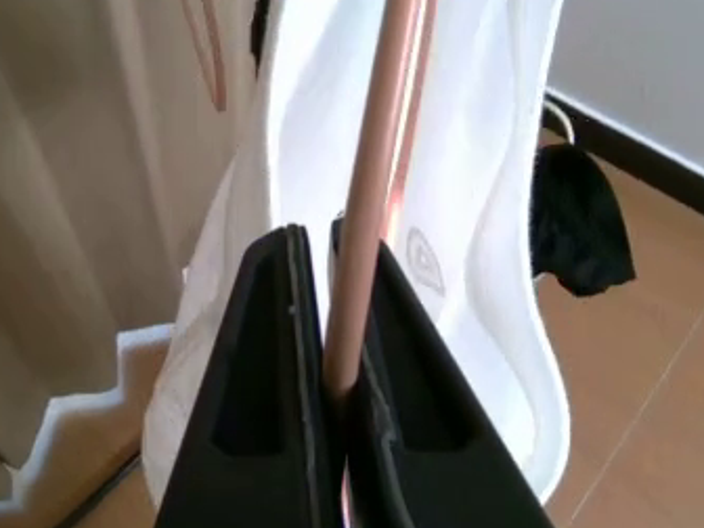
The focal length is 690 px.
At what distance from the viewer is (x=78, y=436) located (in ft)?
3.999

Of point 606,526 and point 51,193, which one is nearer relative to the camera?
point 51,193

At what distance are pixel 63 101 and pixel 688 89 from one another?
1268mm

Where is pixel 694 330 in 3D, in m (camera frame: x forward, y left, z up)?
(1.515, -0.699, -0.138)

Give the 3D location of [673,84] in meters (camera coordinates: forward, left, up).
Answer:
(1.537, -0.663, 0.374)

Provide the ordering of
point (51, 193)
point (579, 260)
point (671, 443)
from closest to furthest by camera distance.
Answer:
point (51, 193) < point (579, 260) < point (671, 443)

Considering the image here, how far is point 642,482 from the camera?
51.62 inches

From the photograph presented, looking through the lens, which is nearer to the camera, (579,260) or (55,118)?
(55,118)

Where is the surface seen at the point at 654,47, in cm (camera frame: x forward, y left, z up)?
(151.0, -61.4, 44.7)

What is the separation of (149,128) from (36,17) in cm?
29.5

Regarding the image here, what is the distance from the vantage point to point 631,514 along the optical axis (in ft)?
4.183

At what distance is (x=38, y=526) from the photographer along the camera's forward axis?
1.117 metres

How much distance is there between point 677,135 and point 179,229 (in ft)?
3.630

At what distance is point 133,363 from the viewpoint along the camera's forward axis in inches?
51.99

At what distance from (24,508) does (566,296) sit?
1160 mm

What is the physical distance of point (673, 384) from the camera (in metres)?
1.433

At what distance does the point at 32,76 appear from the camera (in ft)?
2.558

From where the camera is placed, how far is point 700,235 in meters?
1.671

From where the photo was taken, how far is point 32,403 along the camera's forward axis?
1138 millimetres

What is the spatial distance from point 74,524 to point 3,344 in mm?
358

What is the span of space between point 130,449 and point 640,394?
3.233ft

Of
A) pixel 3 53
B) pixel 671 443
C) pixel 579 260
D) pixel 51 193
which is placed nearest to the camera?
pixel 3 53
